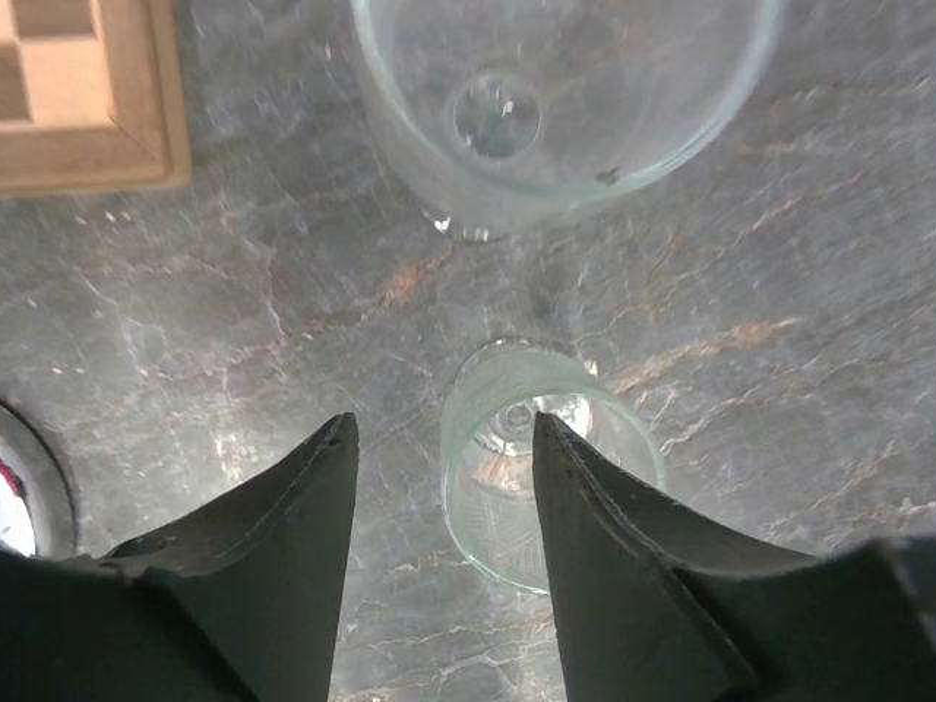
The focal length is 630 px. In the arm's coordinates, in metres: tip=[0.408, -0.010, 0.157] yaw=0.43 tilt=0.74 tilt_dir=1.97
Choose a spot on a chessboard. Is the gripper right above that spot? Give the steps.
Chessboard: at (8, 95)
Where the gripper would land: (441, 344)
Gap right in the picture ≈ -0.172 m
Gap up in the picture ≈ 0.105 m
Picture right, in the arm's axes = (cos(yaw), sin(yaw)) = (cos(0.43), sin(0.43)) = (0.909, 0.417)
Picture up, in the arm's axes = (-sin(yaw), cos(yaw)) = (-0.417, 0.909)
Move = gap right × picture right + gap up × picture up = -0.172 × (0.909, 0.417) + 0.105 × (-0.417, 0.909) = (-0.200, 0.024) m
New position = tip + move = (0.408, -0.010) + (-0.200, 0.024) = (0.208, 0.014) m
Length of the move = √((-0.200)² + 0.024²) = 0.201 m
Lined up (within 0.02 m)? 0.201 ≥ 0.02, so no
